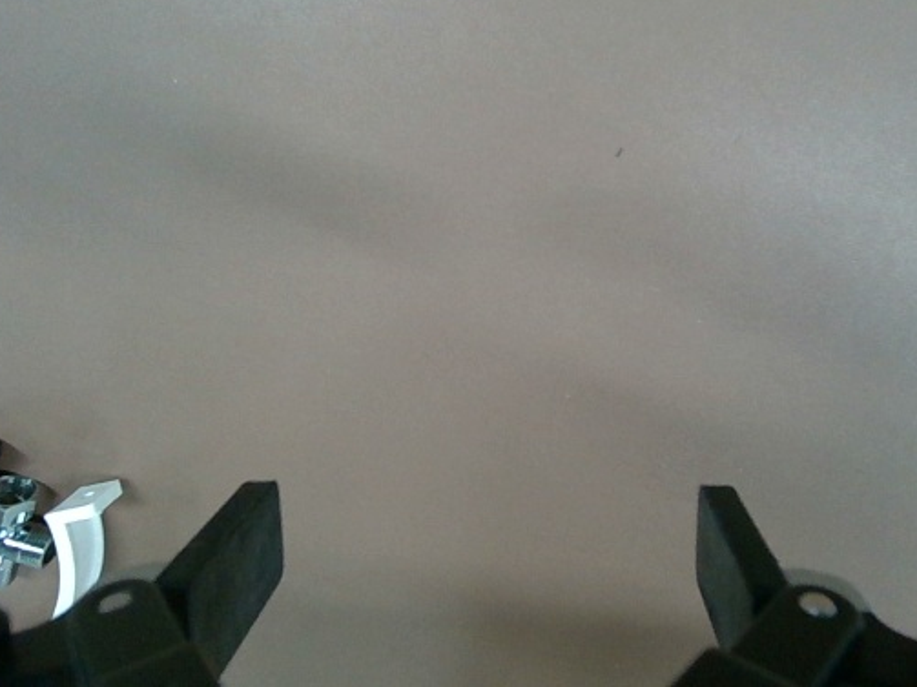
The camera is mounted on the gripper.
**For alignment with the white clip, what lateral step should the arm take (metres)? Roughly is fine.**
Left: 0.22 meters.

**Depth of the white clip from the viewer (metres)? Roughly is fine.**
Approximately 0.35 meters.

